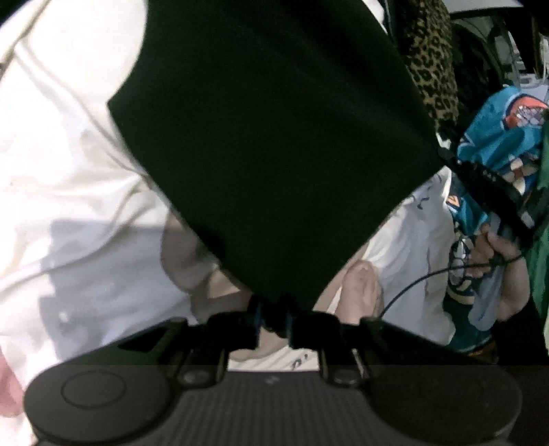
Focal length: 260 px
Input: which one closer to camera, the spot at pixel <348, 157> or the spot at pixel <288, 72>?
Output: the spot at pixel <288, 72>
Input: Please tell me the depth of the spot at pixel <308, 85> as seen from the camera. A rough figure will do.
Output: ~15cm
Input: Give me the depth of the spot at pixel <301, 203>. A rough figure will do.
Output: ~17cm
